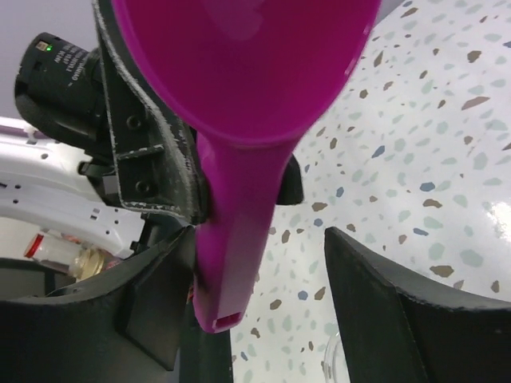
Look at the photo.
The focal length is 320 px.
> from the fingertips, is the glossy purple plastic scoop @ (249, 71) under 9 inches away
yes
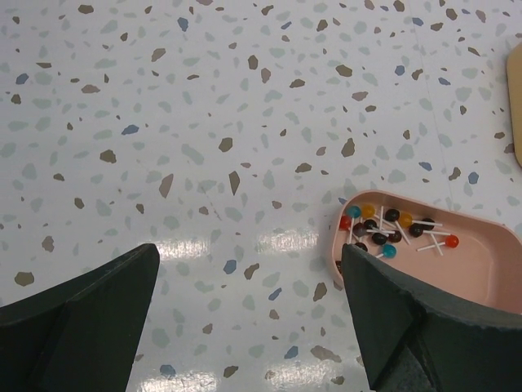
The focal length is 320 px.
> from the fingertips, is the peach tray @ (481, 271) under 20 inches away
yes
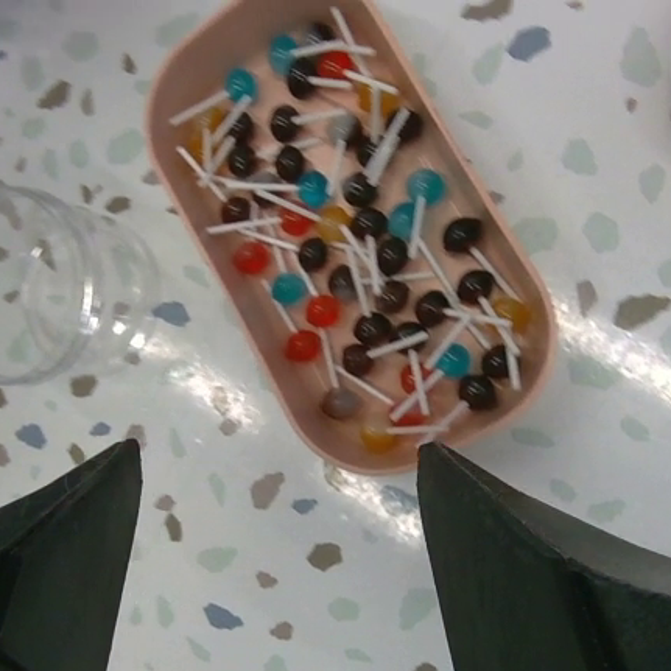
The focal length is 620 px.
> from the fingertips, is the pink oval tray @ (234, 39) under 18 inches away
yes
